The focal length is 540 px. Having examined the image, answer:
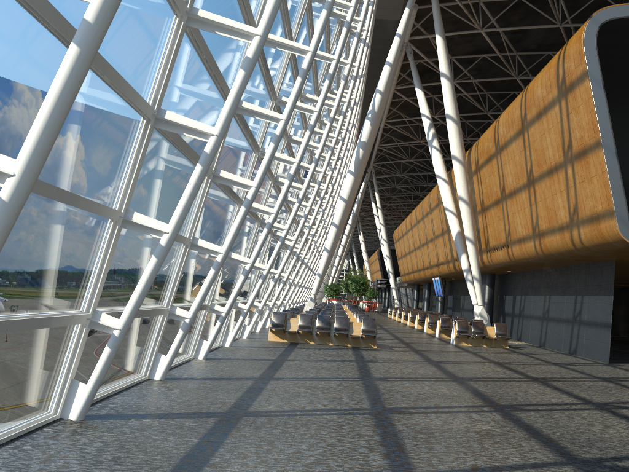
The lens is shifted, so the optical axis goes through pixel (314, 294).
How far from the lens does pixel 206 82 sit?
7072 millimetres

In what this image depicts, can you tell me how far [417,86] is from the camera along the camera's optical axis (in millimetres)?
26966

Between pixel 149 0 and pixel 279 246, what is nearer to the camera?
pixel 149 0

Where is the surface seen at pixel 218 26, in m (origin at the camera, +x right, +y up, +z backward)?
(-1.00, 2.81, -5.67)

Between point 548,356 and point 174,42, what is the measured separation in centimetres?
1485

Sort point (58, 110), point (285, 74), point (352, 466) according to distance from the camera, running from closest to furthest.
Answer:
1. point (58, 110)
2. point (352, 466)
3. point (285, 74)

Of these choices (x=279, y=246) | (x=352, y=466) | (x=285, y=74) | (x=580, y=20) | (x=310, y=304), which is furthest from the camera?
(x=580, y=20)

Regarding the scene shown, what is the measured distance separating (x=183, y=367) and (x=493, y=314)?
834 inches

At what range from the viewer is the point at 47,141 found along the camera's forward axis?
2.96 m

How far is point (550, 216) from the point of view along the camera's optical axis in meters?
15.7

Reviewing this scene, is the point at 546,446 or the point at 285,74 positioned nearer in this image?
the point at 546,446

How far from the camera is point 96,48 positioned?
297 centimetres

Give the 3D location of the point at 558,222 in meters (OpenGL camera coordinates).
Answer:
(6.86, 2.03, -15.26)

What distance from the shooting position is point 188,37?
608 centimetres

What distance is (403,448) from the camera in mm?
5412

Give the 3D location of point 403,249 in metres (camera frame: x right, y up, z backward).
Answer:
(7.74, 3.90, -46.92)

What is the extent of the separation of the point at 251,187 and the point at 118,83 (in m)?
3.65

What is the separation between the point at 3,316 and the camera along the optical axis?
14.1 feet

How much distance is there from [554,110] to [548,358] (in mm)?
7073

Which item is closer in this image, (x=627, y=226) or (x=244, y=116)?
(x=244, y=116)

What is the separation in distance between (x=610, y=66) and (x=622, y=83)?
5.10 ft

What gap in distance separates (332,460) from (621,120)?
59.3 feet

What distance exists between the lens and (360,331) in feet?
53.4
